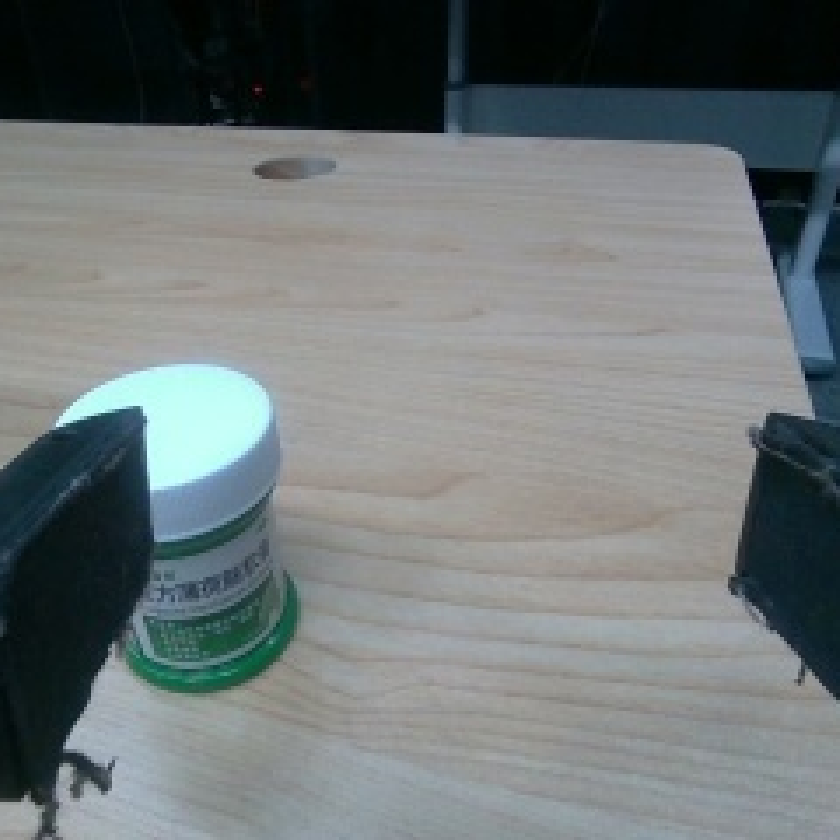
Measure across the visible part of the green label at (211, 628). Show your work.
True span ≈ 2.6 cm
Edges: (151, 647), (279, 609)
Apparent span = sqrt((279 - 151)^2 + (647 - 609)^2) = 134 px
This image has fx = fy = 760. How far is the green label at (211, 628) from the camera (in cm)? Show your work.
Depth = focal length * true span / apparent span = 760 * 2.6 / 134 = 14.7 cm
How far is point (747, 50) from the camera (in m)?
1.76
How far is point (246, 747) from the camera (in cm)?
14.3
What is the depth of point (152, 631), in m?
0.15
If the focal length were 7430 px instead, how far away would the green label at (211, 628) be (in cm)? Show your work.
Depth = focal length * true span / apparent span = 7430 * 2.6 / 134 = 144.2 cm
